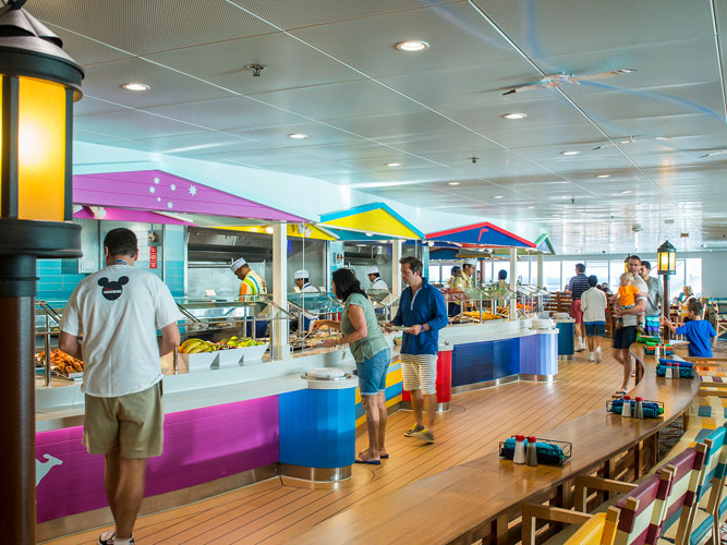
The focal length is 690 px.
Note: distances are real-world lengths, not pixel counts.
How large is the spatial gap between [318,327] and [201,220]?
146 centimetres

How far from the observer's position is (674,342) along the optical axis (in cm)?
1759

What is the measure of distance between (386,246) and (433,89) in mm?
8067

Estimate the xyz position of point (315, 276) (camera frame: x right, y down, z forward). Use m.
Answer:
(-0.77, 0.06, 11.08)

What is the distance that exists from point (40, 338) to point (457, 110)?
3.86 m

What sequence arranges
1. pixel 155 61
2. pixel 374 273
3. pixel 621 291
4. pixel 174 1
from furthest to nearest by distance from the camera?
1. pixel 374 273
2. pixel 621 291
3. pixel 155 61
4. pixel 174 1

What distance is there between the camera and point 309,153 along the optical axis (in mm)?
7128

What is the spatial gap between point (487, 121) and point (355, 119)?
1083mm

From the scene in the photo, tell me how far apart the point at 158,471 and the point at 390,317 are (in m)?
3.86

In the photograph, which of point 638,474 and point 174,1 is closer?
point 174,1

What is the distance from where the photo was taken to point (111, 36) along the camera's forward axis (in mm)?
3626

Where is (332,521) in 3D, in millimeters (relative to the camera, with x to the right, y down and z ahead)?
(-109, 889, 2459)

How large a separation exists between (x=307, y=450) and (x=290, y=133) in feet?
8.96

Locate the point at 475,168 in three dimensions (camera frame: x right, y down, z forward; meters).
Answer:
(1.33, -1.23, 8.17)

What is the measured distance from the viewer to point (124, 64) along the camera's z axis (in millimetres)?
4087

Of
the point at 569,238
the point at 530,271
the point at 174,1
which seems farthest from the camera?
the point at 530,271

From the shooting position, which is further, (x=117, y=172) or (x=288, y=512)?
(x=117, y=172)

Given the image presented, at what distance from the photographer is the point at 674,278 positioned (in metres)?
31.4

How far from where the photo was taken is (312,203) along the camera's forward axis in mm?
9248

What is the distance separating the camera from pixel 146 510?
179 inches

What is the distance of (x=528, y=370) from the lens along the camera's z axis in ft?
33.5

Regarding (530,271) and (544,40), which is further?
(530,271)

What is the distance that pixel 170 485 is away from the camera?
464cm
